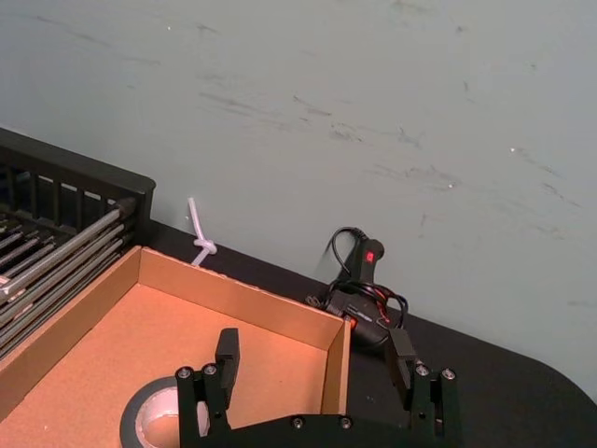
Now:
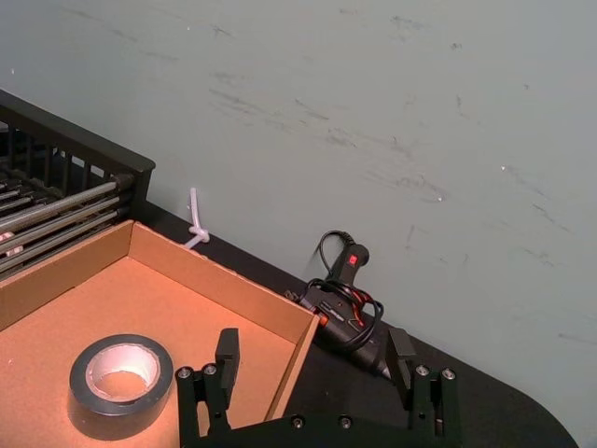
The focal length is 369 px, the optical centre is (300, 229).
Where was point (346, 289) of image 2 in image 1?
[368, 288]
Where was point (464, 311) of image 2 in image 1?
[479, 291]
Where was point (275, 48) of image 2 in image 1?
[268, 43]
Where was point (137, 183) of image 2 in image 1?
[140, 206]
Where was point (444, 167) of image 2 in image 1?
[454, 154]
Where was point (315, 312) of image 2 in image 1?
[342, 316]
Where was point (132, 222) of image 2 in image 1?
[140, 248]
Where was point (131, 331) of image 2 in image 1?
[165, 369]
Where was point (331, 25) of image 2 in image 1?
[327, 15]
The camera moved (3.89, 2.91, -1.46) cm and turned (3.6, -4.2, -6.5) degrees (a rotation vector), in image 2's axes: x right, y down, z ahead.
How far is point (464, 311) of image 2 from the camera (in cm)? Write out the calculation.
Same point in image 1: (479, 291)
Lens distortion: small
Without the rotation = (479, 291) rotated by (-3.6, 4.2, 6.5) degrees = (507, 341)
Shift in x = 507 - 464 = 43 px
Pixels from centre = 507 - 300 = 207 px
Depth = (focal length · move right - pixels from centre · move ahead) / shift = (369 · 3.89 - 207 · (-1.46)) / 43 = (1435.41 - (-302.22)) / 43 = 1737.63 / 43 = 40.4 cm
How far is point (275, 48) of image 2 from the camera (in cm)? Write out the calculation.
Same point in image 1: (268, 43)
Lens distortion: small
Without the rotation = (268, 43) rotated by (-3.6, 4.2, 6.5) degrees = (315, 71)
Shift in x = 315 - 275 = 40 px
Pixels from centre = 315 - 300 = 15 px
Depth = (focal length · move right - pixels from centre · move ahead) / shift = (369 · 3.89 - 15 · (-1.46)) / 40 = (1435.41 - (-21.9)) / 40 = 1457.31 / 40 = 36.4 cm
